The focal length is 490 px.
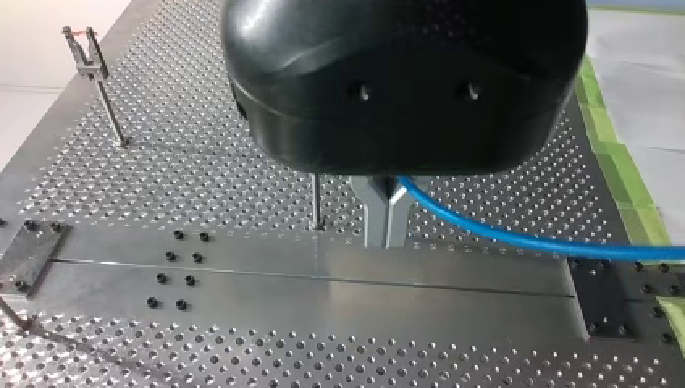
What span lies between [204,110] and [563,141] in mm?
525

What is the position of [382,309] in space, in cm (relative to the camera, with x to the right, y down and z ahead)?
(3.6, 10.6, 51.7)

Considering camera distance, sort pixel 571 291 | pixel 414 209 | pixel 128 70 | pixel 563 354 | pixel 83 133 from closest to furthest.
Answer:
pixel 563 354
pixel 571 291
pixel 414 209
pixel 83 133
pixel 128 70

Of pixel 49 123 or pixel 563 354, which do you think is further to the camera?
pixel 49 123

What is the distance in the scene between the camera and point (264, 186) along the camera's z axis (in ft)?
2.075

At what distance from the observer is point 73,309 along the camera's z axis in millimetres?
506

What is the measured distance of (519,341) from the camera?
498mm

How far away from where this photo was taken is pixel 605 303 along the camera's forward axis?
527mm

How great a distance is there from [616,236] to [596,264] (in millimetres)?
60

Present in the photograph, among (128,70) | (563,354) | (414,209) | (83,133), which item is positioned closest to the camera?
(563,354)

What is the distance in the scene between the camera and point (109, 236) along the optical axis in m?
0.569

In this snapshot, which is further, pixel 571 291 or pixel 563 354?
pixel 571 291

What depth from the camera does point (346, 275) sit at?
1.787 ft

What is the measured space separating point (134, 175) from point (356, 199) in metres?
0.289

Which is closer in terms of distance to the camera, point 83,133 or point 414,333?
point 414,333

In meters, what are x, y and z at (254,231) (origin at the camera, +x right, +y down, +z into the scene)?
(-0.111, 0.027, 0.582)

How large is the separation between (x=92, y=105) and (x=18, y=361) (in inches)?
15.92

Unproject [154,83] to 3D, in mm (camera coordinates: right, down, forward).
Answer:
(-304, -198, 774)

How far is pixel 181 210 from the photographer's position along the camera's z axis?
60.0cm

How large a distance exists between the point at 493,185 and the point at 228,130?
37.6 cm

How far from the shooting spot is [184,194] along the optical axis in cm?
61.8

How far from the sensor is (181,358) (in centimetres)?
47.5

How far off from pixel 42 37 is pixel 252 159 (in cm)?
146.4
